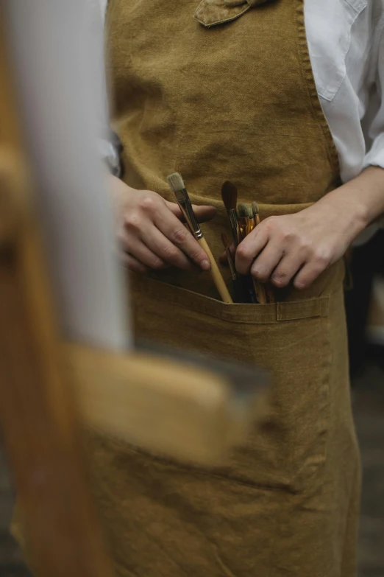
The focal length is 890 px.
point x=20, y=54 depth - 69 centimetres
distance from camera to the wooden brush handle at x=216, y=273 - 108 centimetres
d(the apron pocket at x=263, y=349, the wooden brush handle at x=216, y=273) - 11 centimetres
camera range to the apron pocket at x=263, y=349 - 110 centimetres
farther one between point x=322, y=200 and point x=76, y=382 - Point x=322, y=200
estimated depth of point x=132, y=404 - 72 centimetres
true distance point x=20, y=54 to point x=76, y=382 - 26 centimetres
